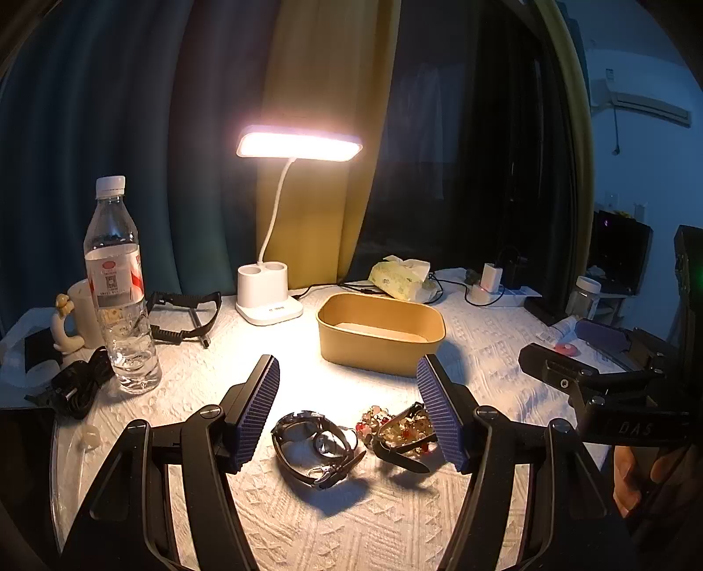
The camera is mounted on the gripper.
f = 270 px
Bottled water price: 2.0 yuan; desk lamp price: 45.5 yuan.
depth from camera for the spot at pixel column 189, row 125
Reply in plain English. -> Its depth is about 0.328m.
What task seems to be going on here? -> Probably putting watches and jewellery into a container
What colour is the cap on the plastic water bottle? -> The bottle's cap is white.
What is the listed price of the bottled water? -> 2.0 yuan
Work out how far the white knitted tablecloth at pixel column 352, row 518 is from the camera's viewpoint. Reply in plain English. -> Close to 0.143m.
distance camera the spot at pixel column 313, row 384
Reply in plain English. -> Depth: 0.288m.
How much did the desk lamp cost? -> The photo can't show what the lamp cost, so I can't tell.
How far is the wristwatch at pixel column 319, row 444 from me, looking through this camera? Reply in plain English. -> It's about 0.205m away.
